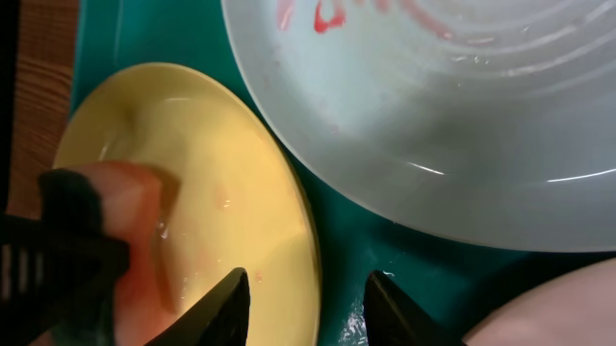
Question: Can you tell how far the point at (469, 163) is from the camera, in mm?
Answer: 102mm

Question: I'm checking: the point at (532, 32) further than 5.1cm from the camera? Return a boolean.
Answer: True

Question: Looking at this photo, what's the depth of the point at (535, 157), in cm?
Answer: 9.4cm

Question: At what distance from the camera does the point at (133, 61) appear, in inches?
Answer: 7.2in

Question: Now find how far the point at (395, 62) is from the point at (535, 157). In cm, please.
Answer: 5.4cm

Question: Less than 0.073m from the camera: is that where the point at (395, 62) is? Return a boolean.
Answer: False

